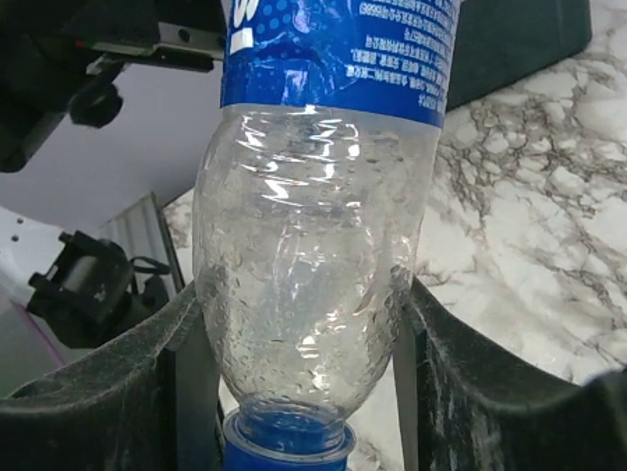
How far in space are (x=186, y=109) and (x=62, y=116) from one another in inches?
17.92

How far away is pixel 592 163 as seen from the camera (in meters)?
0.470

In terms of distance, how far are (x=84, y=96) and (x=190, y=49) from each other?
0.088 m

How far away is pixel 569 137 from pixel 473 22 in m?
0.146

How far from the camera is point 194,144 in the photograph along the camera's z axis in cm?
79.1

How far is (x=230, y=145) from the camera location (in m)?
0.109

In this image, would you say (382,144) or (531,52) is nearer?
(382,144)

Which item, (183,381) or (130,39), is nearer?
(183,381)

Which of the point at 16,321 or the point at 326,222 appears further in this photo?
the point at 16,321

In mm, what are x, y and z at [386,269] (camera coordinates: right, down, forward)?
(15, 7, 112)

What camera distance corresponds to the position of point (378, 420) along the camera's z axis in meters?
0.415

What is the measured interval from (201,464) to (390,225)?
0.060 meters

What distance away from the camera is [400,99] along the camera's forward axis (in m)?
0.105

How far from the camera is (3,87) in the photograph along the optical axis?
0.283m

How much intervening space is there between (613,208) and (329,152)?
0.409 m

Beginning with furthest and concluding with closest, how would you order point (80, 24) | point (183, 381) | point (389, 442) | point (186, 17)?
point (389, 442)
point (186, 17)
point (80, 24)
point (183, 381)

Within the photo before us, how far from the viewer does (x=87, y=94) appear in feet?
0.932

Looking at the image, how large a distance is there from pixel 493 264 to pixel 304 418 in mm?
374

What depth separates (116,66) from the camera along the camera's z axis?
0.878 ft

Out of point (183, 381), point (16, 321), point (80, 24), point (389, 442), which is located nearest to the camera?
point (183, 381)

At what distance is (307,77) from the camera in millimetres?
102

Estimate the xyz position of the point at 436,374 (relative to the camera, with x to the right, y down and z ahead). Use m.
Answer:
(0.018, 0.020, 0.081)

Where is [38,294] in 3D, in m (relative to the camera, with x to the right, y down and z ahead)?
(-0.232, 0.050, 0.471)
